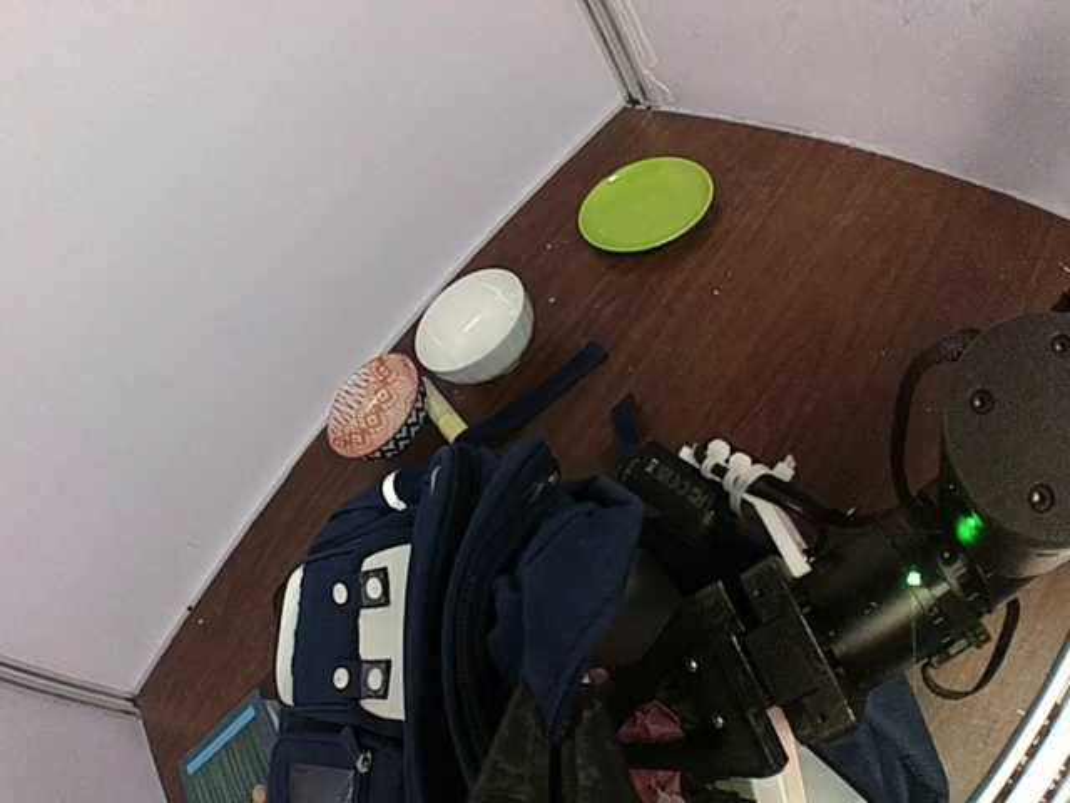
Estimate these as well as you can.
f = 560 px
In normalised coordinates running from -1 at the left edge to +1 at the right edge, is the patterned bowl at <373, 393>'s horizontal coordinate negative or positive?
Negative.
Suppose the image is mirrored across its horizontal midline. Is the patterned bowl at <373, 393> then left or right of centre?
Left.
